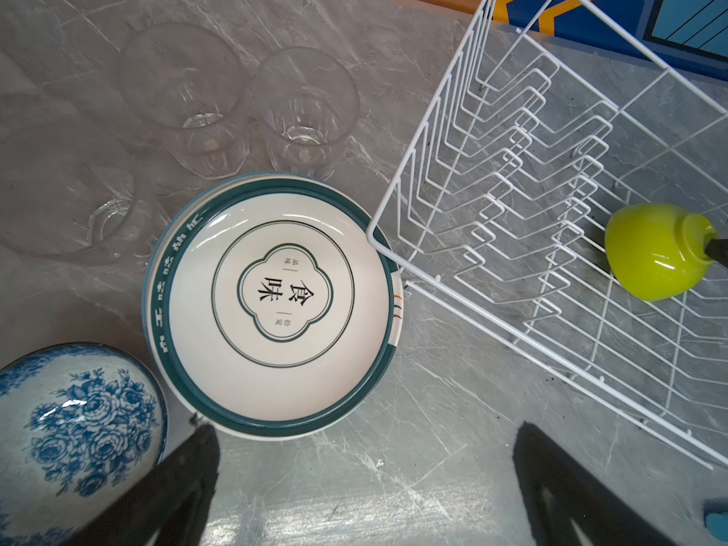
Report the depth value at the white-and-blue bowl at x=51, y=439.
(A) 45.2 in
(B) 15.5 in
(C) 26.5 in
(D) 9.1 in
D
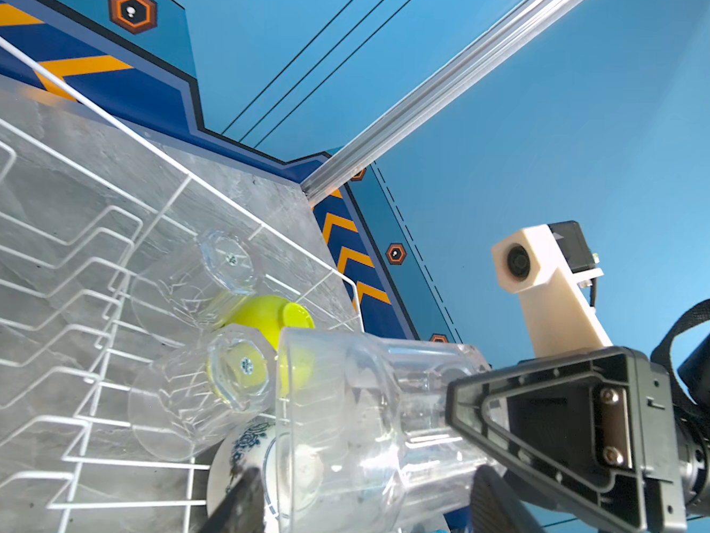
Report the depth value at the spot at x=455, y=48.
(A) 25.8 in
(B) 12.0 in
A
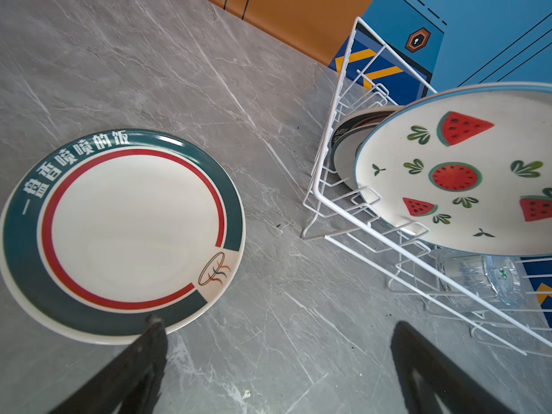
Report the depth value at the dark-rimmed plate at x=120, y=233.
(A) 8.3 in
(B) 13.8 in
A
